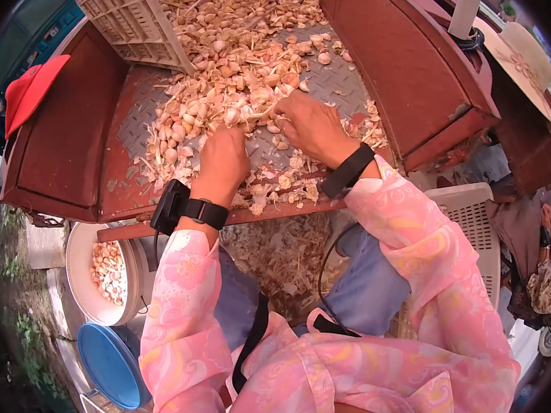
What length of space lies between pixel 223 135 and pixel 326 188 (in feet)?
0.493

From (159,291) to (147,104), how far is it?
433mm

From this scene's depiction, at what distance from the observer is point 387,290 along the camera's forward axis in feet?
0.938

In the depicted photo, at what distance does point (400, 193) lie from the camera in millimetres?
224

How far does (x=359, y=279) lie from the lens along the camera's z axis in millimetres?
326

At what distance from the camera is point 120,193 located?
34.7 cm

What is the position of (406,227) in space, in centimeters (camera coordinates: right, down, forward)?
(16.1, 2.4, 22.4)

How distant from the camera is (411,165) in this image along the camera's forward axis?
302mm

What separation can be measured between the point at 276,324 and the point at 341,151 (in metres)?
0.360

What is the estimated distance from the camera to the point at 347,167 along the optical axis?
0.778 ft

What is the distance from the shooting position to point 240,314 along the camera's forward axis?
0.369 metres

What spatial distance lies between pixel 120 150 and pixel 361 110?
1.705 ft

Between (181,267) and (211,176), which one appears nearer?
(181,267)

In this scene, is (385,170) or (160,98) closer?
(385,170)

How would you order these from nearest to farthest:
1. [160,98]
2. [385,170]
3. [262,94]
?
[385,170] < [262,94] < [160,98]

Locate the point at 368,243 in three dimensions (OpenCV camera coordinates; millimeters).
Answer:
(154, 61, 324)

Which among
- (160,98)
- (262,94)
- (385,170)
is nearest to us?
(385,170)

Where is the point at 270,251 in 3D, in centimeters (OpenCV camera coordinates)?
(-1.6, 14.5, 68.3)

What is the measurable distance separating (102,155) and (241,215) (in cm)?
36.3

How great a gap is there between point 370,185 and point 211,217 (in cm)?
18.9

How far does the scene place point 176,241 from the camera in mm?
215

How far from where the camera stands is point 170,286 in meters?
0.195

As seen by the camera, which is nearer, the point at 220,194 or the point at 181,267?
the point at 181,267
